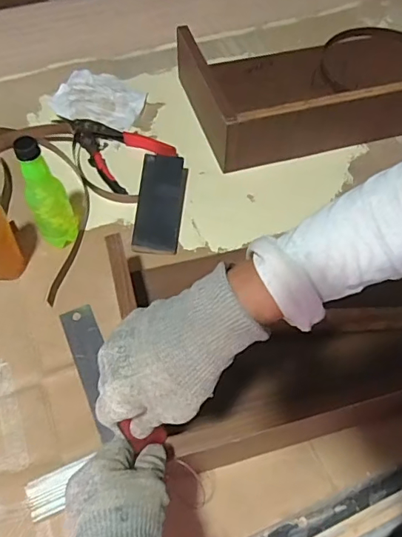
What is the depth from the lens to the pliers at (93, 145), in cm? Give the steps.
Edges: (58, 120), (177, 153)
Physical size parallel to the image plane ≈ 22.2 cm
Size in the image = √((177 − 58)² + (153 − 120)²) = 123 px
Focal length ≈ 490 px
Depth = focal length × physical size / size in the image = 490 × 22.2 / 123 = 88.4 cm
